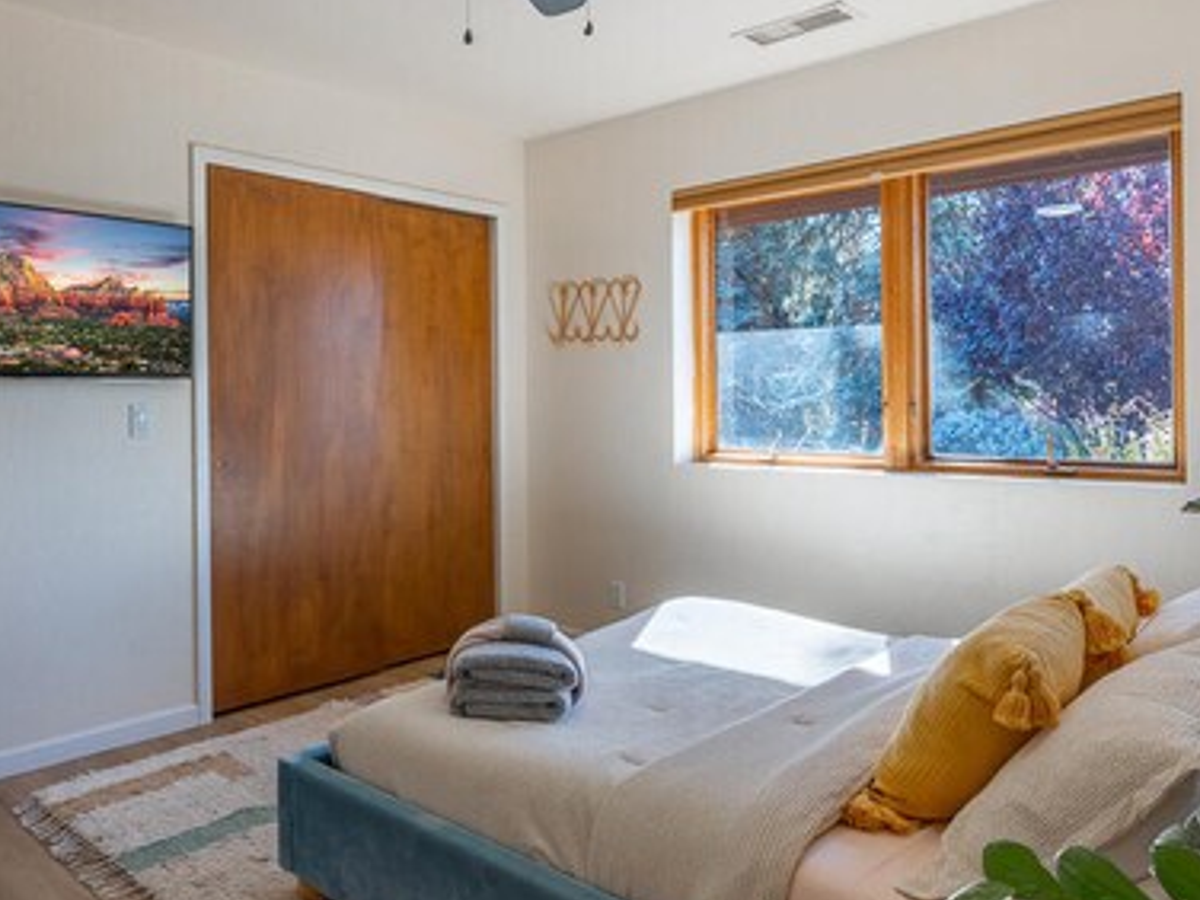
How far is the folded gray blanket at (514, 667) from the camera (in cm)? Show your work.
Opposite edges: (443, 670), (585, 669)
Actual size ≈ 31.8 cm
Size in pixels = sqrt((585 - 443)^2 + (670 - 669)^2) = 142 px
Focal length ≈ 950 px
Distance from the camera = focal length * actual size / size in pixels = 950 * 31.8 / 142 = 212.7 cm
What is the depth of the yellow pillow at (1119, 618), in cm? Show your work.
Opposite edges: (1097, 568), (1116, 669)
Actual size ≈ 20.2 cm
Size in pixels = sqrt((1116 - 1097)^2 + (669 - 568)^2) = 103 px
Distance from the camera = focal length * actual size / size in pixels = 950 * 20.2 / 103 = 186.3 cm
